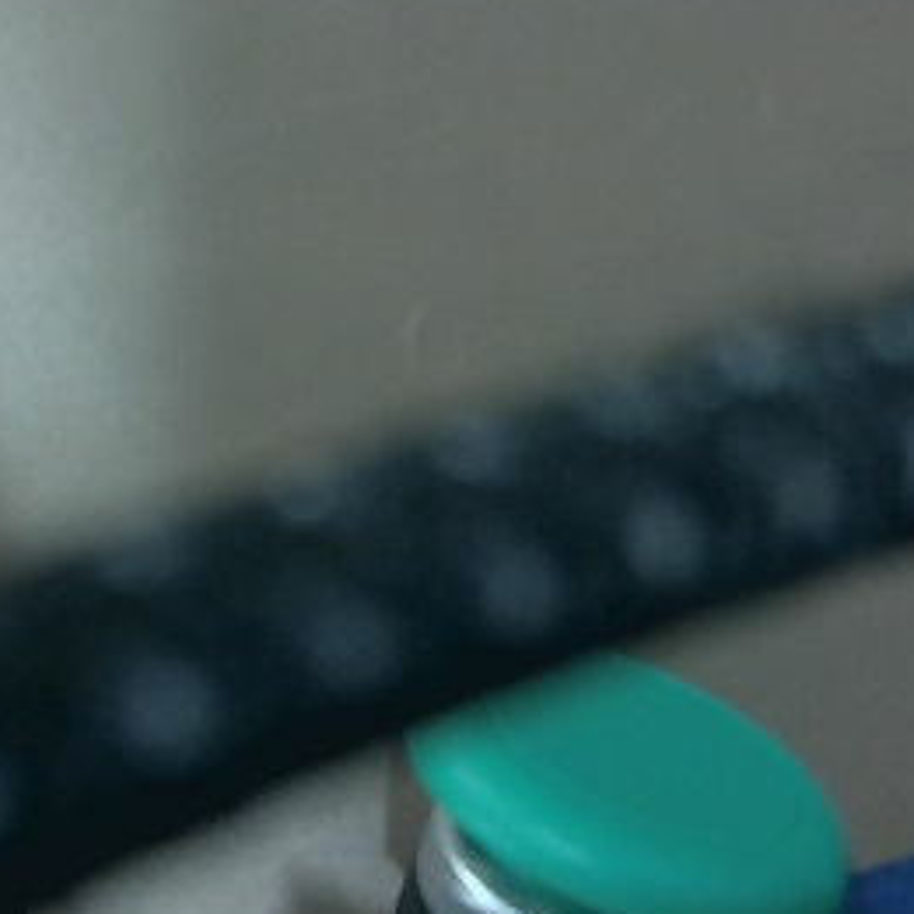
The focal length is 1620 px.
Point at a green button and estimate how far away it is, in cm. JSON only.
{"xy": [621, 789], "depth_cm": 13.8}
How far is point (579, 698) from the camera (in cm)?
14.7
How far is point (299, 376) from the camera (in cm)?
15.5
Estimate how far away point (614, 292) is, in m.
0.154
